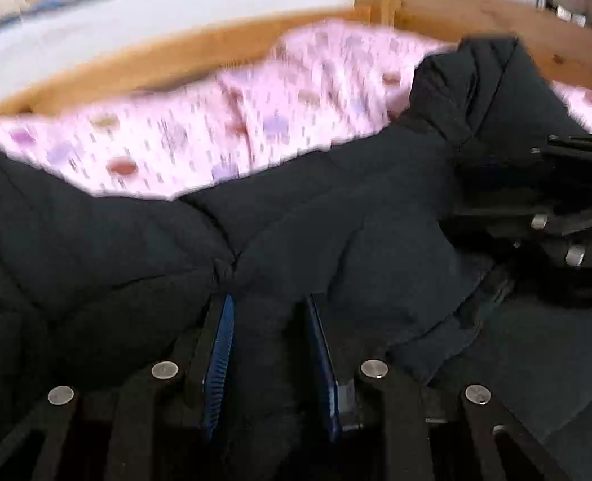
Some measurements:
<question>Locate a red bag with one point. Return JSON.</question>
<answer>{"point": null}</answer>
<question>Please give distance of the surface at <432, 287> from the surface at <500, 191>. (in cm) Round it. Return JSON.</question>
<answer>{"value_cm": 10}</answer>
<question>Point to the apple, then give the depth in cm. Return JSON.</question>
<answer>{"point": null, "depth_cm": null}</answer>
